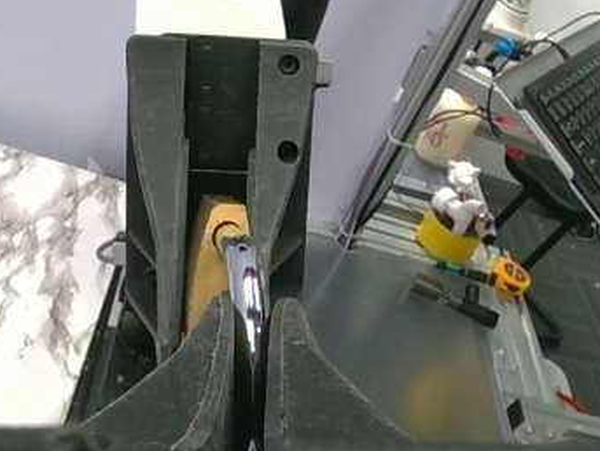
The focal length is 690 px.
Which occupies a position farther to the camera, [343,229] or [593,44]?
[343,229]

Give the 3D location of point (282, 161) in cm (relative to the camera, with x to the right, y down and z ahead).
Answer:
(-0.6, -2.2, 24.2)

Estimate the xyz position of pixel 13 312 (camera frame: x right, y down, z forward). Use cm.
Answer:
(-29.9, 9.0, 70.7)

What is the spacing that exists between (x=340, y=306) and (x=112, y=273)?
0.29 m

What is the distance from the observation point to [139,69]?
24.3cm

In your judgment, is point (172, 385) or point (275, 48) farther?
point (275, 48)

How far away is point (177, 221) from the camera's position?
0.744 ft

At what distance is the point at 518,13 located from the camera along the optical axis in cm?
183.1

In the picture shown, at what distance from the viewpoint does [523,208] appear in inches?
110.98

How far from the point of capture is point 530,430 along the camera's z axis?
83.6 cm

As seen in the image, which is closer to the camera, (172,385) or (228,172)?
(172,385)

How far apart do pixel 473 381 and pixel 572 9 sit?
3.18 meters

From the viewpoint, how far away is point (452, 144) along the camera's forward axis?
3.953 ft

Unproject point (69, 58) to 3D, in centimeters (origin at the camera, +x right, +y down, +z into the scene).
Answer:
(-28.7, -20.8, 84.5)

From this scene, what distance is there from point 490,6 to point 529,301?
183.5 centimetres

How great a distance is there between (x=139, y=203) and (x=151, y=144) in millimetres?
30

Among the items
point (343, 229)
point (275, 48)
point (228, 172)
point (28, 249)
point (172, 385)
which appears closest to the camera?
point (172, 385)

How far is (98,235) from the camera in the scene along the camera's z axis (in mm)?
831

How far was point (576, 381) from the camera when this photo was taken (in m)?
2.23

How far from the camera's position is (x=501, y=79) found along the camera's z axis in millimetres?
659

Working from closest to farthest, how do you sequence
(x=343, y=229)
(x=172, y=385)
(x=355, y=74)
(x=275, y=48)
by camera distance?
(x=172, y=385) < (x=275, y=48) < (x=355, y=74) < (x=343, y=229)

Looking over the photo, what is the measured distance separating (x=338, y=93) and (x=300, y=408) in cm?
81.0

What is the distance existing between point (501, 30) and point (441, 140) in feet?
2.53
